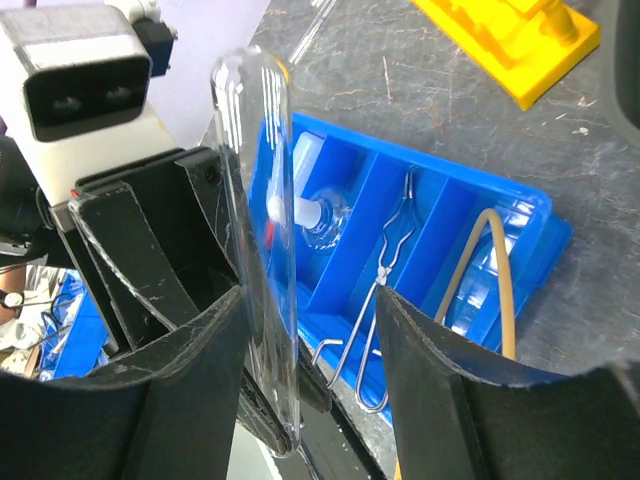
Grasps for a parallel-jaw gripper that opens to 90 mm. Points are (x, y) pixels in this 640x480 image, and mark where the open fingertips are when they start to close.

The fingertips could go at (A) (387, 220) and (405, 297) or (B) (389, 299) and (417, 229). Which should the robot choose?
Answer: B

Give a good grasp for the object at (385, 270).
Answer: [[380, 283], [418, 240]]

